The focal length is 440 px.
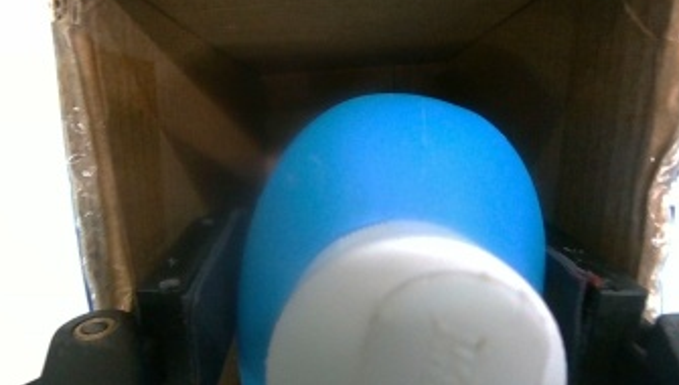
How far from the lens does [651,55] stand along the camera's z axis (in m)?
0.074

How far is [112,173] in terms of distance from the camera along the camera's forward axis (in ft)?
0.250

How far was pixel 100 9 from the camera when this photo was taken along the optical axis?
7.5cm

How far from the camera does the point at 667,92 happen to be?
0.235 ft

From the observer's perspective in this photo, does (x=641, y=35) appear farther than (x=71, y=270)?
No

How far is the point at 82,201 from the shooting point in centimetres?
7.3

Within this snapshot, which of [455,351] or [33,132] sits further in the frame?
[33,132]

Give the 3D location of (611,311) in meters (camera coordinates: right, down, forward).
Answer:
(0.041, 0.018, 0.068)

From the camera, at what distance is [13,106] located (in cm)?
25.1

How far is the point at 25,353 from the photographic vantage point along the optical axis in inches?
10.83

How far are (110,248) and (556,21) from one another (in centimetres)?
9.5

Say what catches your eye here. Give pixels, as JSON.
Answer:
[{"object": "white screw cap", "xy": [396, 272]}]

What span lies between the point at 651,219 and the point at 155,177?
0.095 metres

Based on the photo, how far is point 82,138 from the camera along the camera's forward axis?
71 mm

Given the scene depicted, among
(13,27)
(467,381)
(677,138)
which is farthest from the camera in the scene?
(13,27)

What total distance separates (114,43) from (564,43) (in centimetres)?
9.5

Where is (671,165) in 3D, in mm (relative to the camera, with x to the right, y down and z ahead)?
(54, -4, 74)
